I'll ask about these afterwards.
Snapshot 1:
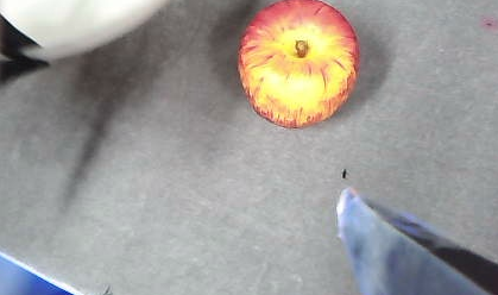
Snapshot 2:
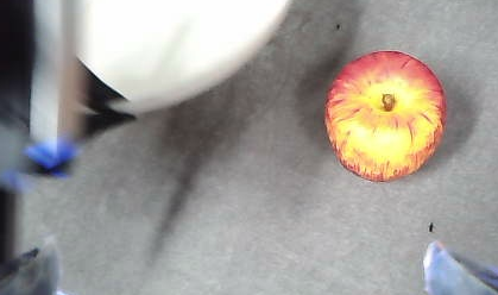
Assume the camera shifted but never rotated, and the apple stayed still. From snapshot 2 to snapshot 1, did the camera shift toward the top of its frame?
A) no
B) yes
A)
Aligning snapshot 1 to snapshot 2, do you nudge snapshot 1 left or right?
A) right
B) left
A)
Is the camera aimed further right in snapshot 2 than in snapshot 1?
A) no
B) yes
A)
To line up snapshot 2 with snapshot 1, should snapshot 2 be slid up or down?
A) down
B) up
B)
